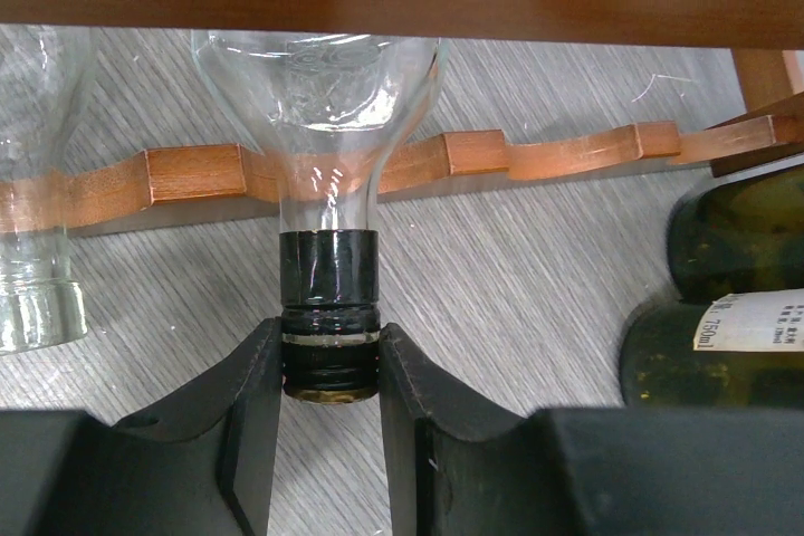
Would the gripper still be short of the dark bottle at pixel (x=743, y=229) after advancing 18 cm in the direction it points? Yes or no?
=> No.
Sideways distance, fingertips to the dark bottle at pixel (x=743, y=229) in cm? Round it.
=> 19 cm right to line up with the dark bottle at pixel (x=743, y=229).
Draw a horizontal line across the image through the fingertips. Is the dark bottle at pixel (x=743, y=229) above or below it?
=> The dark bottle at pixel (x=743, y=229) appears above the fingertips in the image.
